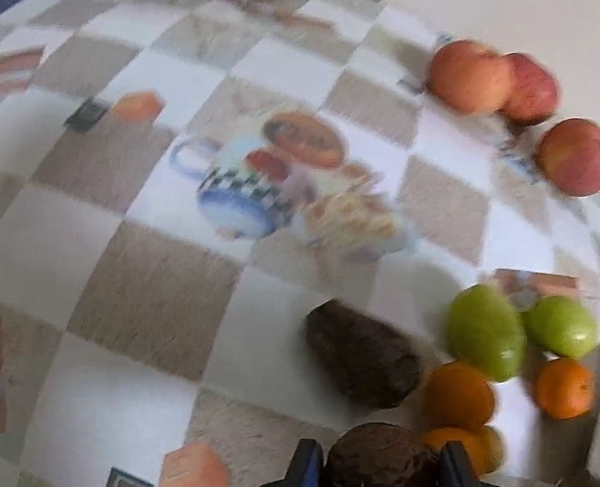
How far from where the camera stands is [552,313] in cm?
20.9

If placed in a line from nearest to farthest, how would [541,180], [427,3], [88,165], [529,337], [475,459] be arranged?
[475,459] < [88,165] < [529,337] < [541,180] < [427,3]

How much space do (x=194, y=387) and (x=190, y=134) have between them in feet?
0.464

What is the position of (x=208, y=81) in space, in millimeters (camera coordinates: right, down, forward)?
(-63, -111, 249)

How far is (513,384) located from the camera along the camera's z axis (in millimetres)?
208

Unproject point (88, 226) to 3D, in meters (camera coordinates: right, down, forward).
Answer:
(-0.106, -0.015, 0.181)

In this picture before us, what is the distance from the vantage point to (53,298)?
0.159 metres

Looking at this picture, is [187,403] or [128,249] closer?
[187,403]

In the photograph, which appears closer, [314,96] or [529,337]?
[529,337]

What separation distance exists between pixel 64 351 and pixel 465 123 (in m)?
0.332

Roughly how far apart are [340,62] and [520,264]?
0.687 ft

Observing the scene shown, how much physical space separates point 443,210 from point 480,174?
0.062 m

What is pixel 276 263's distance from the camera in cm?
20.1

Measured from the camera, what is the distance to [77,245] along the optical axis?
17.5cm

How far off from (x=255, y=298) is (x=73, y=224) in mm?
102

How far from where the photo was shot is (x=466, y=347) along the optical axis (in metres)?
0.187

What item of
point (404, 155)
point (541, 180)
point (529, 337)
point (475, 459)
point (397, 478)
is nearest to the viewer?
point (397, 478)

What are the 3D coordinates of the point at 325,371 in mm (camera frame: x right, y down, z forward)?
(11, 59, 179)

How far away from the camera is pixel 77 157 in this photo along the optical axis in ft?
0.649

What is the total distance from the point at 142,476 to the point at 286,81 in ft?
0.819

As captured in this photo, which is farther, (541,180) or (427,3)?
(427,3)

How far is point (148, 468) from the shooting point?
0.136 metres

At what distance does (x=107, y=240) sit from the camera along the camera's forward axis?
0.594 feet
